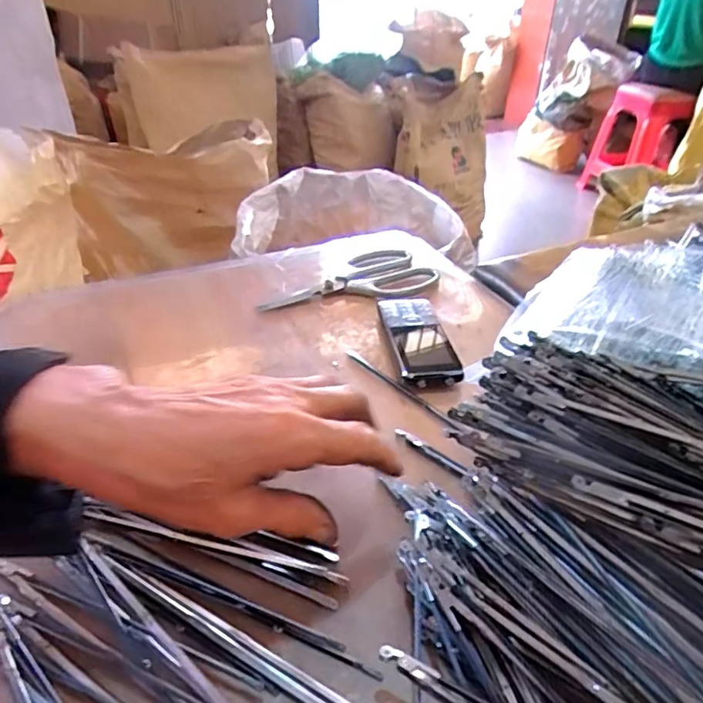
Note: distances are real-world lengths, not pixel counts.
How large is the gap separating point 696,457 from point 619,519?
0.189 ft

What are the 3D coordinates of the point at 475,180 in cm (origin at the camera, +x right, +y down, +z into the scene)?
(46.0, -63.4, 204.3)

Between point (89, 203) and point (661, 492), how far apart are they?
2.799 feet

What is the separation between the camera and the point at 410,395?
1.456 ft

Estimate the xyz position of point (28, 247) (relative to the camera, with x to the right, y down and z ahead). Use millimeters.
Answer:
(-440, -141, 750)

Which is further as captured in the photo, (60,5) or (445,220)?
(60,5)

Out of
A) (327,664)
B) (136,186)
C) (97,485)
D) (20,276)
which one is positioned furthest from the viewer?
(136,186)

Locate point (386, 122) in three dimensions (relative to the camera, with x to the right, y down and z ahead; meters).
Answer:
(0.118, -0.772, 1.851)

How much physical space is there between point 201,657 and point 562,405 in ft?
0.746

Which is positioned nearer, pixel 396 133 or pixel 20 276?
pixel 20 276

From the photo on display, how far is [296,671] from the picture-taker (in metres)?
0.268

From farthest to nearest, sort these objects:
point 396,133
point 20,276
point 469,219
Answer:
point 469,219, point 396,133, point 20,276

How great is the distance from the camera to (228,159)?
2.843 feet

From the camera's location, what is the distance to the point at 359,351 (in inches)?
19.27

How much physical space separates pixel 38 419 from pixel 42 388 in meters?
0.016

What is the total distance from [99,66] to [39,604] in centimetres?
208.0

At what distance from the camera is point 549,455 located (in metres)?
0.291

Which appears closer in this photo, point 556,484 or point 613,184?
point 556,484

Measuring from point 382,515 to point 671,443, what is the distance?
17.0 cm

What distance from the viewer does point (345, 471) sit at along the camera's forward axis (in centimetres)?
37.1

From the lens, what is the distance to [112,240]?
0.916 metres

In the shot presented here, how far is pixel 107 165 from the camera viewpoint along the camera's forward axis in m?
0.805

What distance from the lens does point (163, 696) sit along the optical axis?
0.257 metres
